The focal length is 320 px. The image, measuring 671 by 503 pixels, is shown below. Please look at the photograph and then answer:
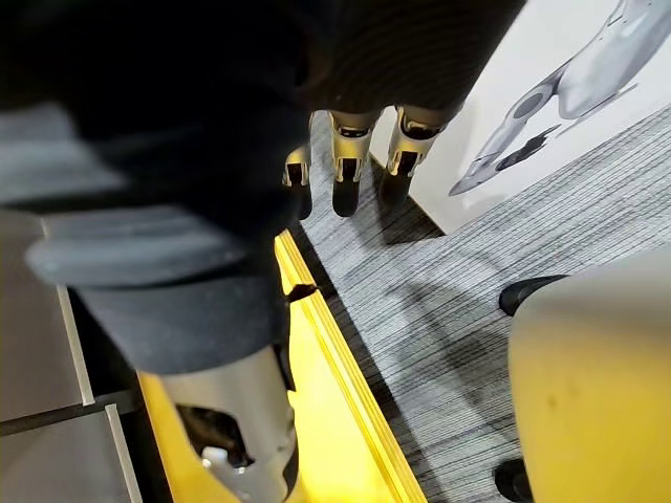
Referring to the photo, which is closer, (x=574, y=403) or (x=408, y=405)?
(x=574, y=403)

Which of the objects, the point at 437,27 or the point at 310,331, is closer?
the point at 437,27

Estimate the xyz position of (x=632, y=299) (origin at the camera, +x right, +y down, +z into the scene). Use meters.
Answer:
(0.123, 0.014, 0.126)

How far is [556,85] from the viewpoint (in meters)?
0.236

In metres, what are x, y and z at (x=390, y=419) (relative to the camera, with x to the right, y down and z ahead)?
(0.109, 0.268, 0.541)

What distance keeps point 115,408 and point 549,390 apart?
855mm

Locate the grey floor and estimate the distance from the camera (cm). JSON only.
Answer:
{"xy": [440, 313], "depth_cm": 50.6}

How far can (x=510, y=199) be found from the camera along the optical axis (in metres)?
0.471

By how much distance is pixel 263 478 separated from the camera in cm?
8.0

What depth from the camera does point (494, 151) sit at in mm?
286

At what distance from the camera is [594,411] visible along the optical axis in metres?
0.128

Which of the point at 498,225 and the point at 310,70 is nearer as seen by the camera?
the point at 310,70

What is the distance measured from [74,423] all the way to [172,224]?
2.737ft

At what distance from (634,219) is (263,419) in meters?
0.550

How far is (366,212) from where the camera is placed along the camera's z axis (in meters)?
0.558

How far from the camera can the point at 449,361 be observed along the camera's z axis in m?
0.499

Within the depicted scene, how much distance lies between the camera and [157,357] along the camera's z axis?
62 millimetres

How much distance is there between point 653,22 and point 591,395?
271mm
